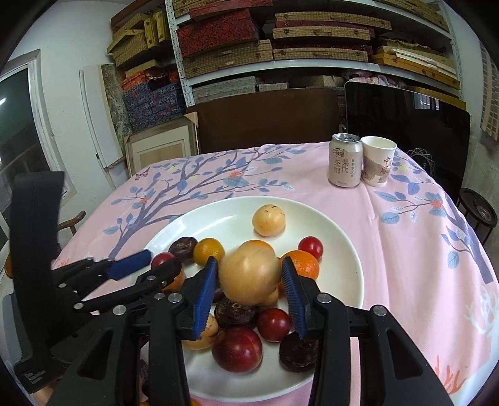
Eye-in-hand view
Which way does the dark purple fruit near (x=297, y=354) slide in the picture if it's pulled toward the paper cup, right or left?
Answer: right
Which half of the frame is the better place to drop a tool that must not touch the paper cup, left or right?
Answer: left
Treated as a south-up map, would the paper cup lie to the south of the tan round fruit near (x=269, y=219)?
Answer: yes
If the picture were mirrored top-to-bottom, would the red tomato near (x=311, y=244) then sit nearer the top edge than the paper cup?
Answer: yes
